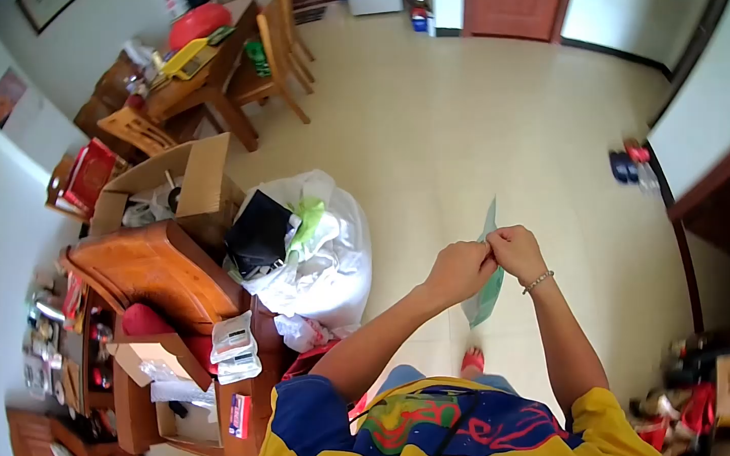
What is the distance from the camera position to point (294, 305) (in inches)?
37.66

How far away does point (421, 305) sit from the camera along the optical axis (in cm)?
39.2

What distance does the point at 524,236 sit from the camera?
15.85 inches

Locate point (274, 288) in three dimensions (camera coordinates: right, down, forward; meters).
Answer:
(-0.292, 0.187, 0.956)

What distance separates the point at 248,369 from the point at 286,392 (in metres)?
0.61

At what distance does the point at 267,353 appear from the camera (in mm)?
1056

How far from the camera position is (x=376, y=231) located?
1.93 m

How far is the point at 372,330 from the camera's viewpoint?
0.40 meters

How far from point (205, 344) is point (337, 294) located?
22.41 inches

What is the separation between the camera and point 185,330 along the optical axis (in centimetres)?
101.4

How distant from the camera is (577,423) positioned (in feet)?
0.90

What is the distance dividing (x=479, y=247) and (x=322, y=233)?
69.7cm

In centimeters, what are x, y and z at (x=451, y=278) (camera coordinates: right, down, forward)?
(11.3, 6.6, 39.4)

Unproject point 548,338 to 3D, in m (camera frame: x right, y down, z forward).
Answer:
(0.256, 0.151, 0.360)

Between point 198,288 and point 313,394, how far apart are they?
677 mm

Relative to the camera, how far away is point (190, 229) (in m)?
0.82

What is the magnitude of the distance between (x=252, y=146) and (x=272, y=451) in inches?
82.61

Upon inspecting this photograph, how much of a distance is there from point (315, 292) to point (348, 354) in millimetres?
619
